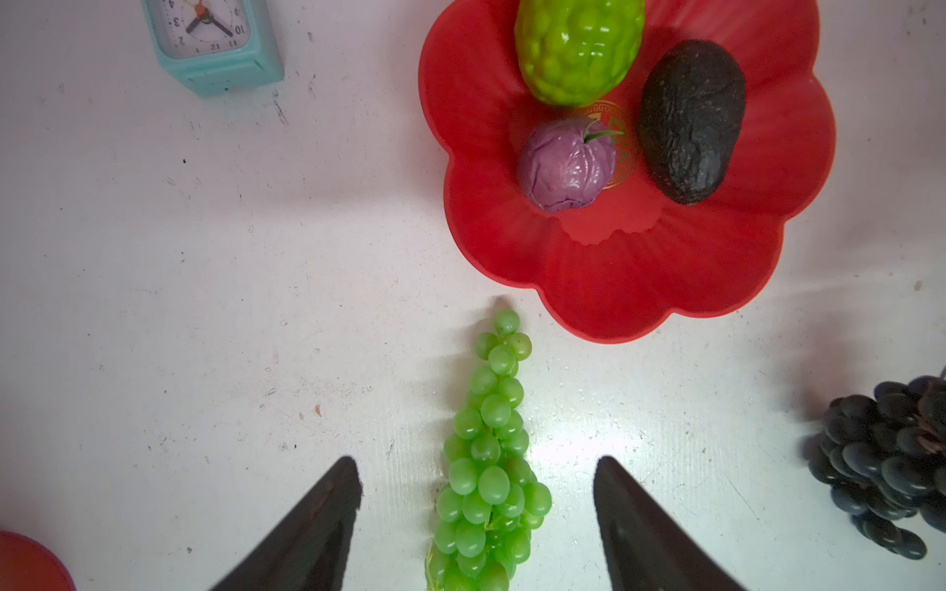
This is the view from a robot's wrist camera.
Question: Would the black avocado appear on the left or right if this photo were shown unmirrored?
Answer: right

Question: Assuming grippers parked at each side edge of the image and the closer one picks things up, will the left gripper pick up the red flower-shaped fruit bowl seen at (632,259)?
Answer: no

